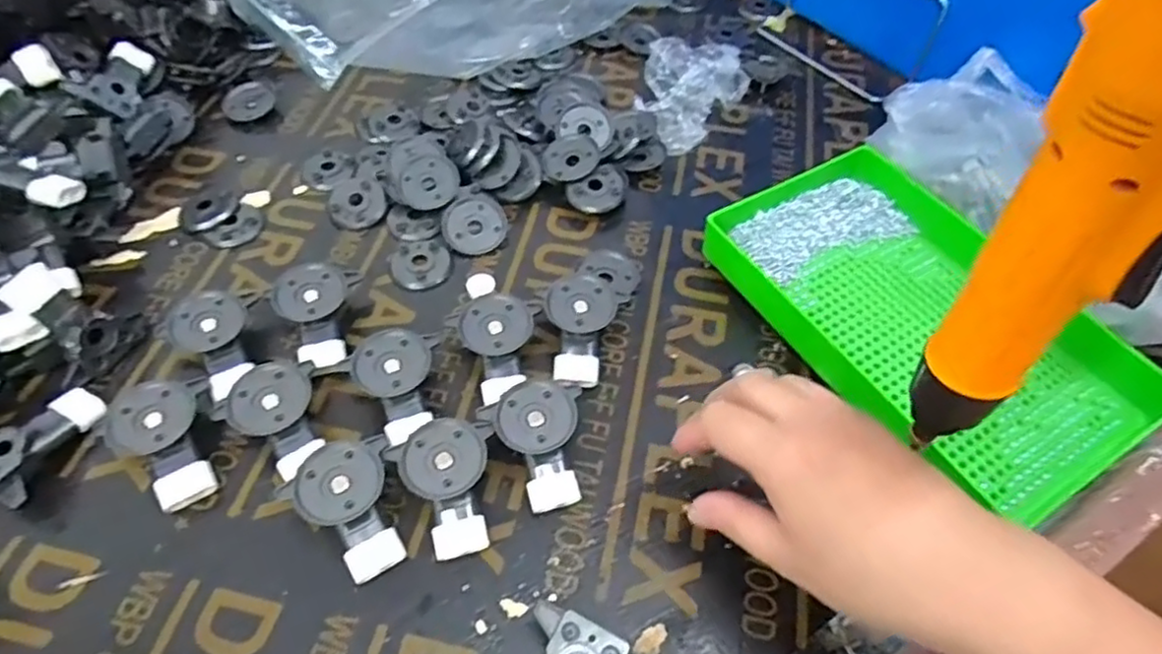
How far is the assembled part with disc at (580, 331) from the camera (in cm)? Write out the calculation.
Edge pixels: (590, 274), (560, 381)
Real span ~ 6.8 cm
Span in the image = sqrt((590 - 560)**2 + (381 - 274)**2) = 111 px
Focal length ~ 670 px
Depth = focal length * real span / span in the image = 670 * 6.8 / 111 = 41.0 cm
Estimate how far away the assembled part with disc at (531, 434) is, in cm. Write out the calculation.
Edge pixels: (513, 387), (579, 501)
Real span ~ 7.2 cm
Span in the image = sqrt((579 - 513)**2 + (501 - 387)**2) = 132 px
Depth = focal length * real span / span in the image = 670 * 7.2 / 132 = 36.5 cm
